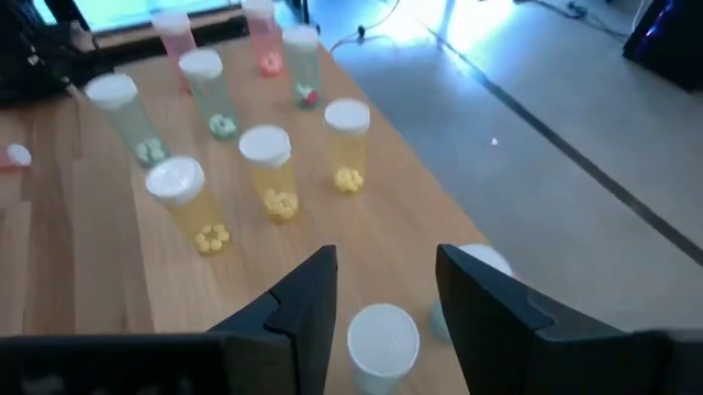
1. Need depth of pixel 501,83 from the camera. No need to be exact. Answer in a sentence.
Pixel 501,83 is at a depth of 2044 mm.
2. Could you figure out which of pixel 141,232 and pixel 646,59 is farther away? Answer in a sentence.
Between pixel 141,232 and pixel 646,59, the greater distance from the camera belongs to pixel 646,59.
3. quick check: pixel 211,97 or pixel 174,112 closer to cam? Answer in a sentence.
Of the two, pixel 211,97 and pixel 174,112, the one nearest the camera is pixel 211,97.
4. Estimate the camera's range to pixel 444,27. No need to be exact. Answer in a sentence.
From the lens, pixel 444,27 is about 2448 mm away.
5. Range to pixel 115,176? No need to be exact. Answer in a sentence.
The camera sees pixel 115,176 at a depth of 450 mm.
